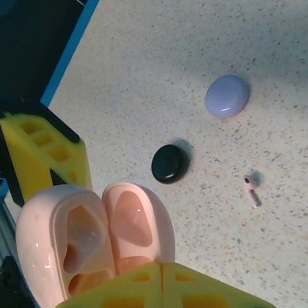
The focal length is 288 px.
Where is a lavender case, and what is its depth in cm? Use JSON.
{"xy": [227, 95], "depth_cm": 31.1}
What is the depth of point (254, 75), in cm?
31.9
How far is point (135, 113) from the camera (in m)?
0.435
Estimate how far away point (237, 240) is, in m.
0.285
